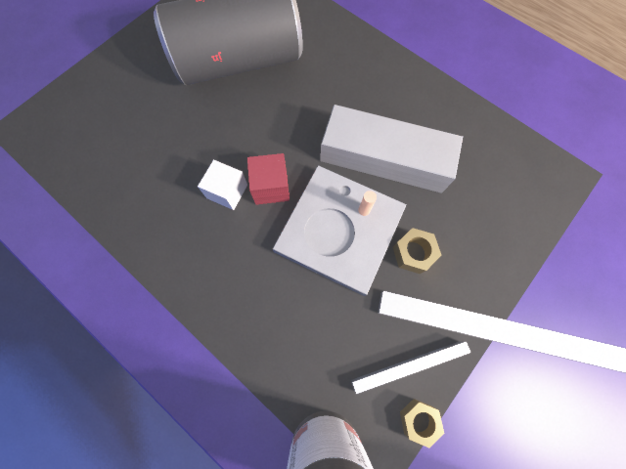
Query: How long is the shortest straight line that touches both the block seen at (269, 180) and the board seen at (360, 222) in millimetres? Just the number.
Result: 10
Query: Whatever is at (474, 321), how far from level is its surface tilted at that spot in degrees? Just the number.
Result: 0
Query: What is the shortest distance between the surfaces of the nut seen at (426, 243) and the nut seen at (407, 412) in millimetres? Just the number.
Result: 98
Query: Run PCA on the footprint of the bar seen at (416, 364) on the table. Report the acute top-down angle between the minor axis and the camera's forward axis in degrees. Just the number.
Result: 18
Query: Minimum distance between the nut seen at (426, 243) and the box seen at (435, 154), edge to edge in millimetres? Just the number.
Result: 47
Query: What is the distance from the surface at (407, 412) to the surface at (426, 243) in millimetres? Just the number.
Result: 130
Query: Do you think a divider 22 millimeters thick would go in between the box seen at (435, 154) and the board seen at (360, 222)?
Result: No.
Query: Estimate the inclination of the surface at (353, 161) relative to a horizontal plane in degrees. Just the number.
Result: 90
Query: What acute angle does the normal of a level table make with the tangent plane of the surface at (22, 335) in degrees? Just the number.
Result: 0
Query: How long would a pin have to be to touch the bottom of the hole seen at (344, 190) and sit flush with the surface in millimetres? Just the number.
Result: 4
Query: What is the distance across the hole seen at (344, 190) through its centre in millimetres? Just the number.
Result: 10
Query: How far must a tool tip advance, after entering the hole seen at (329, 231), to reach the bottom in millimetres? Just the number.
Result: 4
